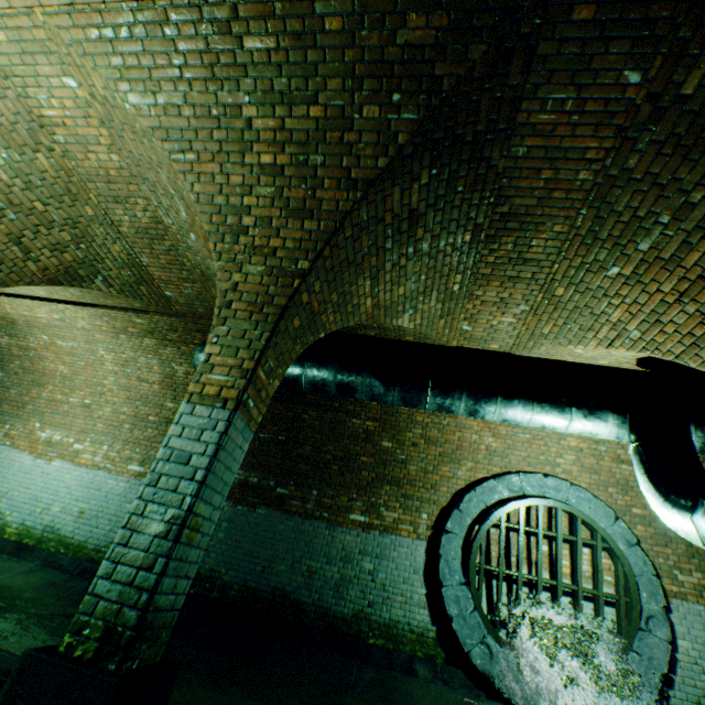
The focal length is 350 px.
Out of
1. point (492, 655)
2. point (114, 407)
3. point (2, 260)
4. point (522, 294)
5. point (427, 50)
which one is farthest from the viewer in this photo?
point (114, 407)

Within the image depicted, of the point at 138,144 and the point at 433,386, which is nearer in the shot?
the point at 138,144

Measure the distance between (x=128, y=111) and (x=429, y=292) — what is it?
3.73m

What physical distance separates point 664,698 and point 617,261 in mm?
6446

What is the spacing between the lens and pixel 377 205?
3.30m

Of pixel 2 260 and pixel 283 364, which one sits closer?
pixel 283 364

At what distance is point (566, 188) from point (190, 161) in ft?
11.8

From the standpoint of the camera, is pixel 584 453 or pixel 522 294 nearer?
pixel 522 294

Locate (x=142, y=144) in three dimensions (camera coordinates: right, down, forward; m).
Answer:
(-2.23, -2.20, 3.74)

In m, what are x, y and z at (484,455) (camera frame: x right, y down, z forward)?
(2.56, 2.00, 6.85)

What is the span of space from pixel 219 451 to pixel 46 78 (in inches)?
164

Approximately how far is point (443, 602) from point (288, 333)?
5.52 m

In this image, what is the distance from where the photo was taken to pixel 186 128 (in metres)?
3.31

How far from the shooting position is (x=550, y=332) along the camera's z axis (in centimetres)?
480

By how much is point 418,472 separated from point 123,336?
6962 mm

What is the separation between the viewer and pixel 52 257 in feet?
17.1

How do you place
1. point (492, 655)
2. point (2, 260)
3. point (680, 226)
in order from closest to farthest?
1. point (680, 226)
2. point (2, 260)
3. point (492, 655)

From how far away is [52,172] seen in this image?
4406 millimetres

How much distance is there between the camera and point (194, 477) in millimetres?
2480

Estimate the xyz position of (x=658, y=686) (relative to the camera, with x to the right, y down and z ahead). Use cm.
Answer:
(435, 476, 502)

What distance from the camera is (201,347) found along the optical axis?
6.16 m

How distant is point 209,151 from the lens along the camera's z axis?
3.33 m

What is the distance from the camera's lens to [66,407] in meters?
8.59
